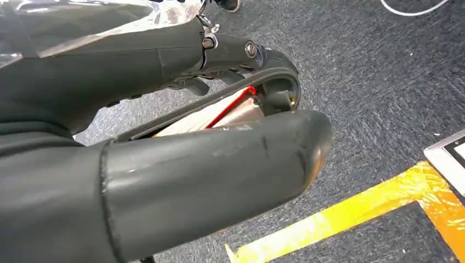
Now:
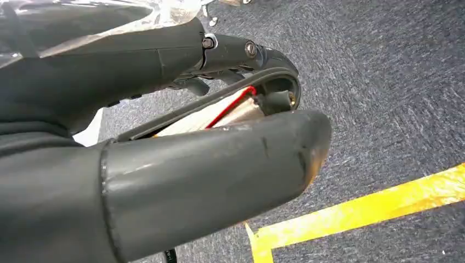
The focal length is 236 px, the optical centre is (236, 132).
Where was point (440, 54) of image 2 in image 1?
[383, 74]
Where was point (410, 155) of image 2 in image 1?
[368, 164]
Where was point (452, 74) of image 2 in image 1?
[394, 90]
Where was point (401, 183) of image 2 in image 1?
[363, 190]
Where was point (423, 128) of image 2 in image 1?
[376, 139]
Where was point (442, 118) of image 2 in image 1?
[390, 129]
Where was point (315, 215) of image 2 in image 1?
[290, 229]
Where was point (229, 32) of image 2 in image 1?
hidden
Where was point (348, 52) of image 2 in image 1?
[308, 74]
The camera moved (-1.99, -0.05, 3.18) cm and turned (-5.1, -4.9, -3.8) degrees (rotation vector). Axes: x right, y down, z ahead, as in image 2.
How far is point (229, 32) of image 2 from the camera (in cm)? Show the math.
Same point in image 1: hidden, so can't triangulate
Depth by eye ≈ 107.9 cm
